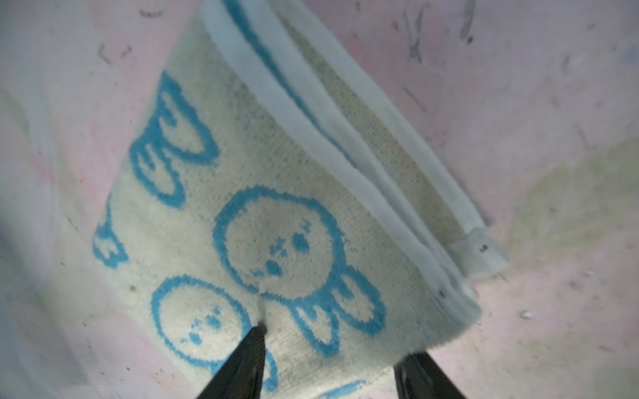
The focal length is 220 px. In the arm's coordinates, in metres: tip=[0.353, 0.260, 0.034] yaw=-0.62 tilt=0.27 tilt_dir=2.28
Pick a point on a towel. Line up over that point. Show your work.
Towel: at (287, 211)
Where the gripper would land: (328, 320)
Error right in the image: about -0.020 m
Error up in the image: about 0.046 m
Image right, in the arm's axes = (cos(yaw), sin(yaw)) = (cos(-0.62), sin(-0.62)) = (0.814, -0.581)
Image up, in the arm's axes = (-sin(yaw), cos(yaw)) = (0.581, 0.814)
Move = error right * image right + error up * image up = -0.020 * (0.814, -0.581) + 0.046 * (0.581, 0.814) = (0.010, 0.049) m
New position = tip + move = (0.353, 0.260) + (0.010, 0.049) = (0.363, 0.309) m
Distance to move = sqrt(0.010^2 + 0.049^2) = 0.050 m
Lined up before moving (within 0.02 m)? 0.050 >= 0.02, so no
